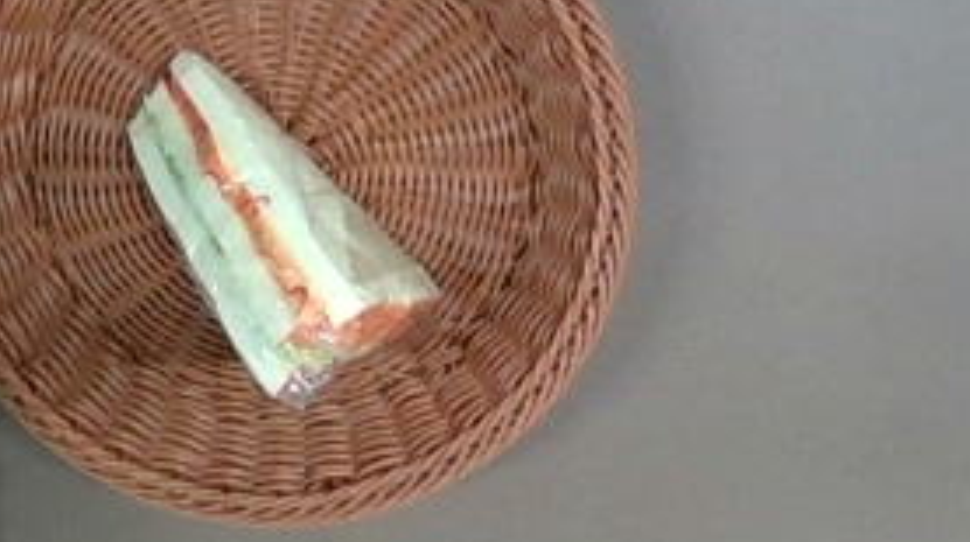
Q: If you rescaled a life-size picture of the sandwich to the real size of the basket seen at (393, 8), would it get smaller? Format: JSON
A: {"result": "no"}
Q: To push the sandwich off the nearer of the photo's left and right edges, which side of it do I poke, left or right? Format: JSON
A: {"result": "right"}
Q: Ignoring the half of the frame that the sandwich is missing from, which half remains to look at, right or left? Format: JSON
A: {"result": "left"}
Q: If a gripper is opened to exactly fit the sandwich and then used on the basket seen at (393, 8), would the opening be too narrow or too wide? Format: JSON
A: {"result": "too narrow"}
